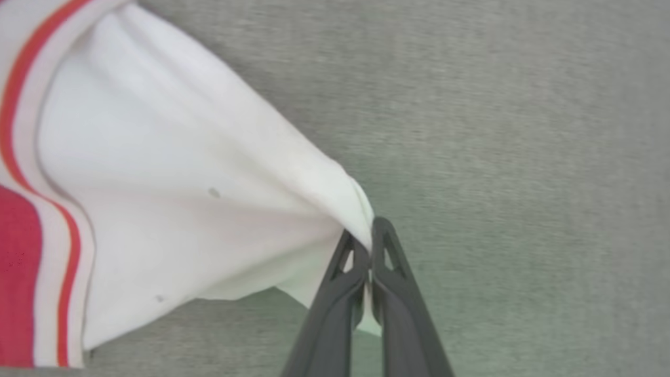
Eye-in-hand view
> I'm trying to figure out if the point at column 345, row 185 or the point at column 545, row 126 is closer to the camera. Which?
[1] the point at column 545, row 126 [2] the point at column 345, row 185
2
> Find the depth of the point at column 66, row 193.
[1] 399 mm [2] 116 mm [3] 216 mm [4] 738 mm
2
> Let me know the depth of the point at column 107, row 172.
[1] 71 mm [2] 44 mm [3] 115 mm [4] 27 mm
3
